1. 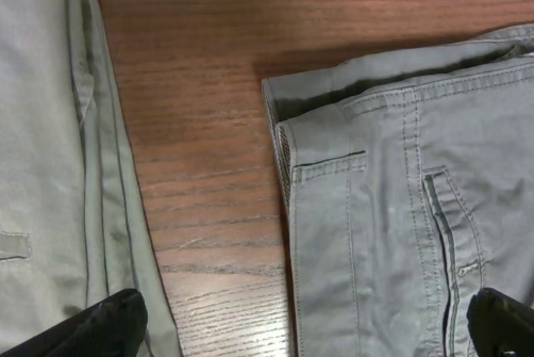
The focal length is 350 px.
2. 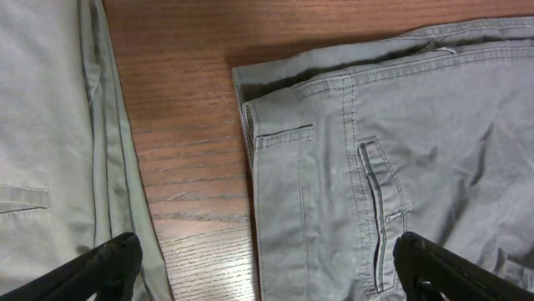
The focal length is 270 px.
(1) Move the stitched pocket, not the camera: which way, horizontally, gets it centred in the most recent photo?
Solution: right
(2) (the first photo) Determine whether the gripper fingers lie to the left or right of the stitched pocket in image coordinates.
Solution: left
